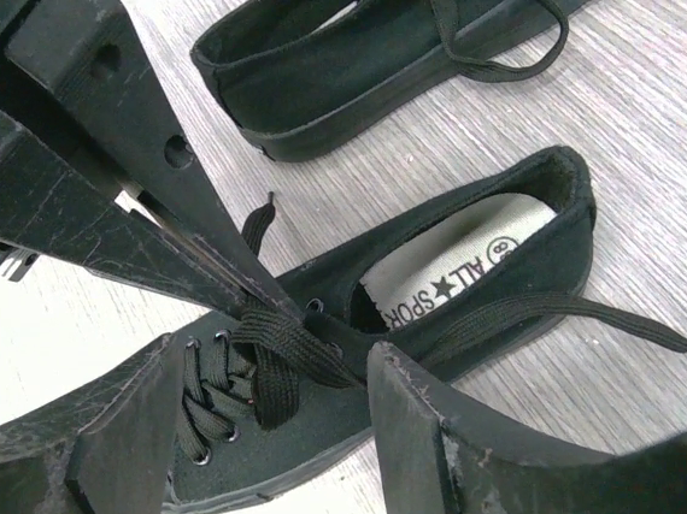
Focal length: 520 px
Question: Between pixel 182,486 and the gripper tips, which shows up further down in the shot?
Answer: pixel 182,486

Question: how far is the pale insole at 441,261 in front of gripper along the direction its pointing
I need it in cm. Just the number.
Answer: 7.0

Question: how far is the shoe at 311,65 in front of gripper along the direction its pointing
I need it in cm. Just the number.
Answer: 14.9

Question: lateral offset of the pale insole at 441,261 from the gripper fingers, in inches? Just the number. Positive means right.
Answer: +2.8

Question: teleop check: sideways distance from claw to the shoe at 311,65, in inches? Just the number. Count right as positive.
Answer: +0.6

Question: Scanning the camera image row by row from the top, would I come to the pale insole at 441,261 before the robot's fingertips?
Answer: yes

